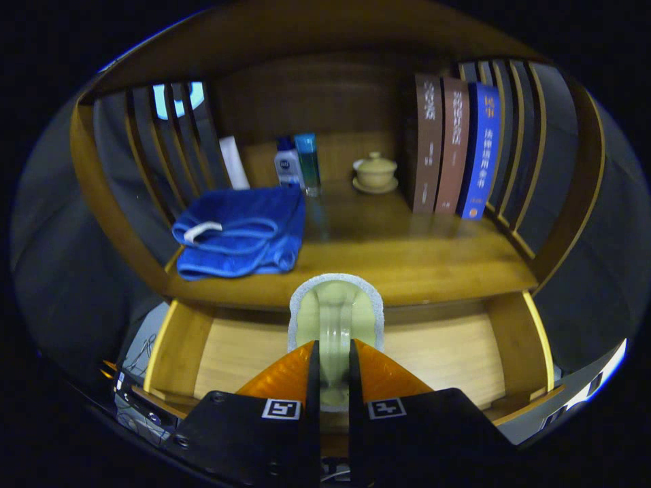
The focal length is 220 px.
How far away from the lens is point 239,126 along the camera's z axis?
0.40 metres

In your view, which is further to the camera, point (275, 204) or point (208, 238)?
point (275, 204)

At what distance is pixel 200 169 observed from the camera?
0.36 meters

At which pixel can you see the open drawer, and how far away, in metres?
(439, 352), 0.253 metres

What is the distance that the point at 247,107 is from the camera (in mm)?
366

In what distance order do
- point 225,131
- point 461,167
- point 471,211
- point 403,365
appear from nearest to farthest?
point 403,365 → point 461,167 → point 471,211 → point 225,131

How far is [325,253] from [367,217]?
10.7 cm

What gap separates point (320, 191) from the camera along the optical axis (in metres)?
0.43

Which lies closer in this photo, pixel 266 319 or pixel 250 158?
pixel 266 319

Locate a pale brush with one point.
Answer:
(335, 315)

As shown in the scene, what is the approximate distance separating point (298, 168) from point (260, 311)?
1.016 feet

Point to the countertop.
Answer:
(425, 260)

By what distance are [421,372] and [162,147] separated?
54.3 centimetres

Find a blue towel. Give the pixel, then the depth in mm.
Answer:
(243, 233), 274 mm

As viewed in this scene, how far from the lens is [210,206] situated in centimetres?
30.5

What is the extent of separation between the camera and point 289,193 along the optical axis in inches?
13.24

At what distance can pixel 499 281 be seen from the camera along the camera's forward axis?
0.682 ft

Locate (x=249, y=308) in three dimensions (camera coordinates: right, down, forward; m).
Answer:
(-0.090, 0.086, 0.244)

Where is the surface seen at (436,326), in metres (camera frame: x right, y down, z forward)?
(0.169, 0.144, 0.289)

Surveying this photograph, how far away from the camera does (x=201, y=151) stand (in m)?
0.35

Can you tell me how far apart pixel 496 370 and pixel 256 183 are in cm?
64.5
